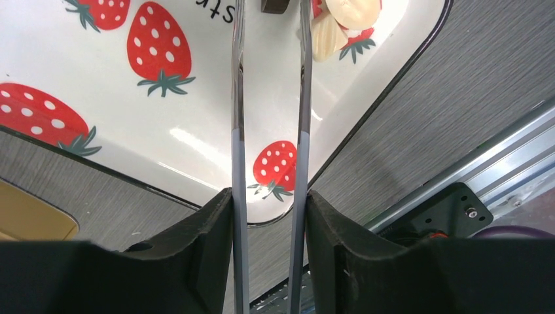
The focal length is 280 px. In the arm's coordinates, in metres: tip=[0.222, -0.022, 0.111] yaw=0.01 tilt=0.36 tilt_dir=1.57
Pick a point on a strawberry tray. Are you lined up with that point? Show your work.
Strawberry tray: at (116, 65)
Spot straight below the gripper: (269, 123)
Error right in the picture ≈ -0.114 m
Error up in the picture ≈ 0.048 m
Picture right, in the arm's axes = (cos(yaw), sin(yaw)) = (cos(0.01), sin(0.01)) = (1.000, 0.010)
Picture up, in the arm's axes = (-sin(yaw), cos(yaw)) = (-0.010, 1.000)
Move = error right · picture right + error up · picture up = -0.114 · (1.000, 0.010) + 0.048 · (-0.010, 1.000) = (-0.114, 0.047) m
Goal = tip + move = (0.222, -0.022) + (-0.114, 0.047) = (0.108, 0.025) m
Distance to move = √((-0.114)² + 0.047²) = 0.123 m
Lined up (within 0.02 m)? 0.123 ≥ 0.02, so no
